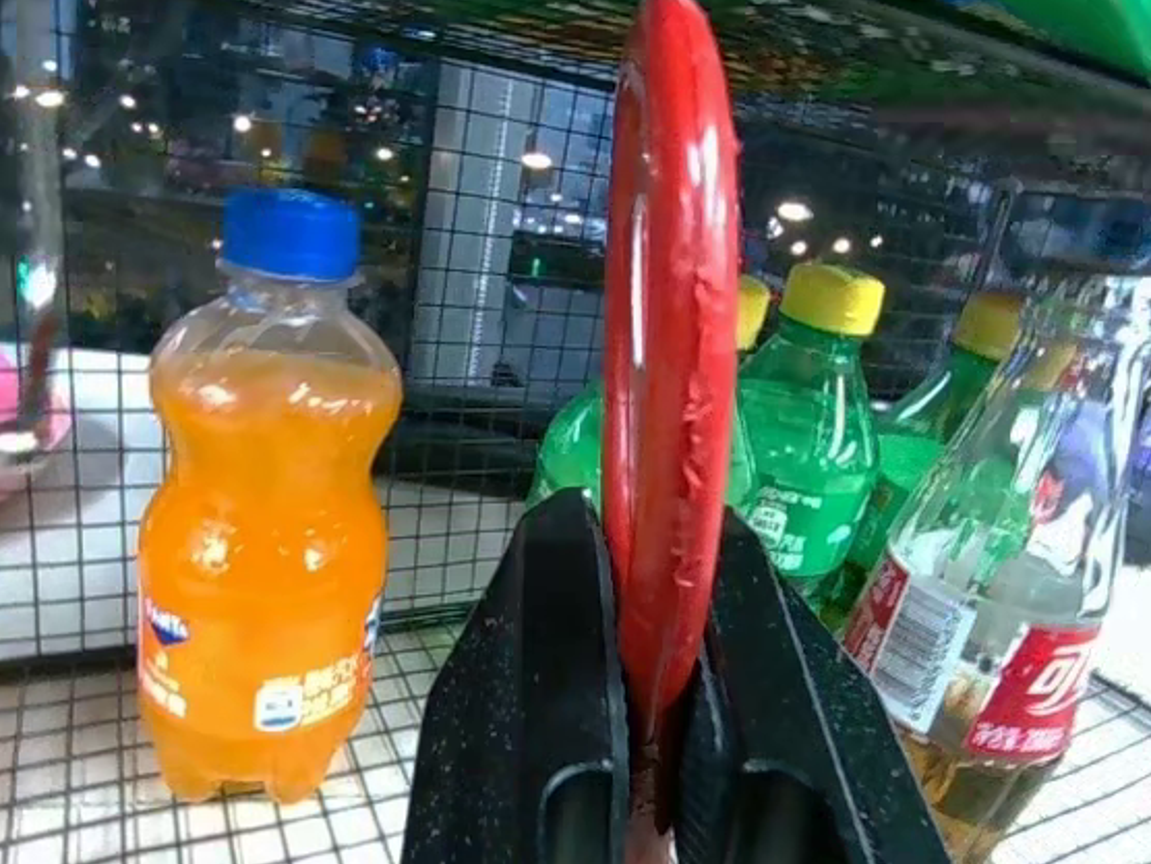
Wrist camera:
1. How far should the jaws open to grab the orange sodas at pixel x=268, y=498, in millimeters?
62 millimeters
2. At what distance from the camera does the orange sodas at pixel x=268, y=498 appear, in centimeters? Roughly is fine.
21 centimeters
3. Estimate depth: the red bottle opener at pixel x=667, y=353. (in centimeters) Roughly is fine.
6 centimeters
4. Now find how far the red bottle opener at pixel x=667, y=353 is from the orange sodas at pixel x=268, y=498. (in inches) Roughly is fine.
7 inches
